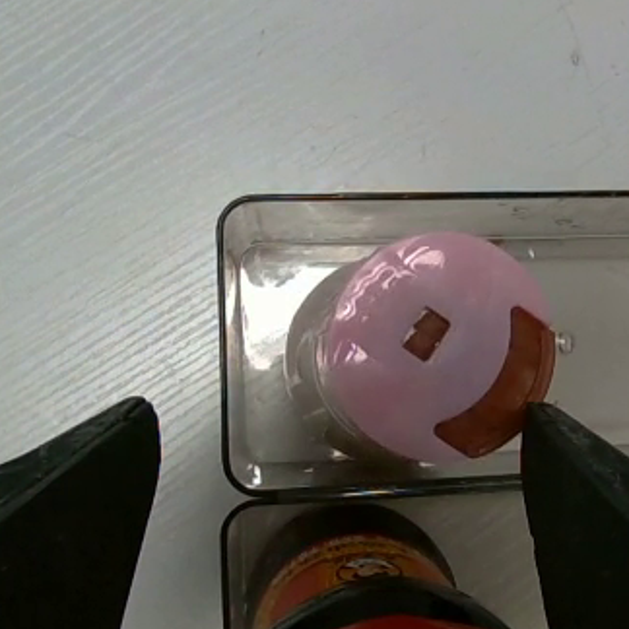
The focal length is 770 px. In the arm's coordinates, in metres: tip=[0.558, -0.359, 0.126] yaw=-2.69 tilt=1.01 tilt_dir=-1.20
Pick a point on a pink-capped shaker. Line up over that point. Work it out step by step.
Pink-capped shaker: at (420, 358)
Spot straight below the gripper: (336, 417)
Gap right in the picture ≈ 0.016 m
Gap up in the picture ≈ 0.012 m
Picture right, in the arm's axes = (cos(yaw), sin(yaw)) = (cos(-2.69), sin(-2.69)) = (-0.900, -0.436)
Picture up, in the arm's axes = (-sin(yaw), cos(yaw)) = (0.436, -0.900)
Move = gap right × picture right + gap up × picture up = 0.016 × (-0.900, -0.436) + 0.012 × (0.436, -0.900) = (-0.009, -0.018) m
Goal = tip + move = (0.558, -0.359) + (-0.009, -0.018) = (0.549, -0.377) m
Distance to move = √((-0.009)² + (-0.018)²) = 0.02012 m
Lined up to begin with (within 0.02 m)? 0.02012 ≥ 0.02, so no
